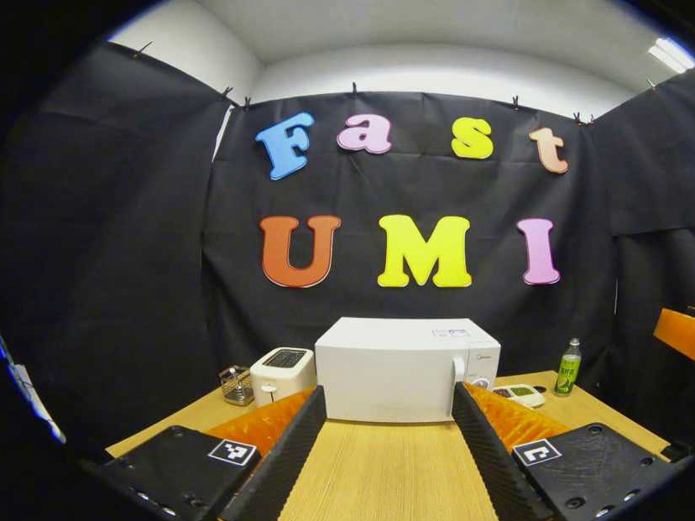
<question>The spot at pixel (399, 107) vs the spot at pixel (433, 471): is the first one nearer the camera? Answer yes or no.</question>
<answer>no</answer>
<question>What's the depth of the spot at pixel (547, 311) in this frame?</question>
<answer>around 78.6 centimetres</answer>
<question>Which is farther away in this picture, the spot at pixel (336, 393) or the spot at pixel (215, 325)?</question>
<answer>the spot at pixel (215, 325)</answer>
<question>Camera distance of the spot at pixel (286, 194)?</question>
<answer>around 101.6 centimetres</answer>
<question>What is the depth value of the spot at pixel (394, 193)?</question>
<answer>around 96.7 centimetres</answer>
